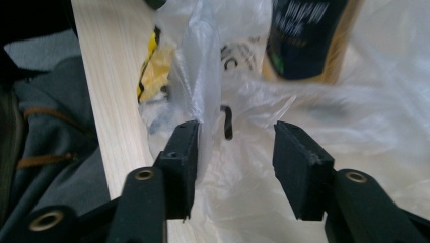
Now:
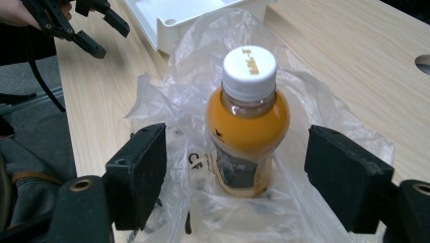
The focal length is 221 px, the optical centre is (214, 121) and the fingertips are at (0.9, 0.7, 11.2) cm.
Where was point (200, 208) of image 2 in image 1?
[243, 100]
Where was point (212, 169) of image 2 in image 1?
[255, 66]
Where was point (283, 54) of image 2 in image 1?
out of view
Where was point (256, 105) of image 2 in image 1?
out of view
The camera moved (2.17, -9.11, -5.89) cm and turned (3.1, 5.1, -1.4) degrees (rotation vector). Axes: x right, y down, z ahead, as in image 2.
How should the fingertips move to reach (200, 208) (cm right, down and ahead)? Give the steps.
Match in image 1: (243, 100)
Lens distortion: small
Corrected for the turn = (243, 100) rotated by (-3.1, -5.1, 1.4) degrees = (223, 113)
Parallax in y = 113 − 208 = -95 px
Pixels from centre = 113 − 121 = -8 px
Depth = (focal length × move down − pixels from centre × move ahead) / parallax = (221 × (-9.11) − (-8) × (-5.89)) / (-95) = (-2013.31 − 47.12) / (-95) = -2060.43 / (-95) = 21.7 cm
Right of the camera = (x − centre x) × depth / focal length = (200 − 214) × 21.7 / 221 = -1.4 cm
Down from the camera = (y − centre y) × depth / focal length = (208 − 121) × 21.7 / 221 = 8.5 cm
Offset = (right, down, depth) − fingertips = (-1.4, 8.5, 21.7) − (0.9, 0.7, 11.2) = (-2.3, 7.8, 10.5) cm
Between the fingers? no
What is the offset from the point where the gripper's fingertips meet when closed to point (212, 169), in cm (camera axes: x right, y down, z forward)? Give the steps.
Match in image 1: (255, 66)
Lens distortion: small
Corrected for the turn = (255, 66) rotated by (-3.1, -5.1, 1.4) degrees = (236, 80)
Parallax in y = 80 − 169 = -89 px
Pixels from centre = 80 − 121 = -41 px
Depth = (focal length × move down − pixels from centre × move ahead) / parallax = (221 × (-9.11) − (-41) × (-5.89)) / (-89) = (-2013.31 − 241.49) / (-89) = -2254.8 / (-89) = 25.3 cm
Right of the camera = (x − centre x) × depth / focal length = (212 − 214) × 25.3 / 221 = -0.2 cm
Down from the camera = (y − centre y) × depth / focal length = (169 − 121) × 25.3 / 221 = 5.5 cm
Offset = (right, down, depth) − fingertips = (-0.2, 5.5, 25.3) − (0.9, 0.7, 11.2) = (-1.1, 4.8, 14.1) cm
Between the fingers? no
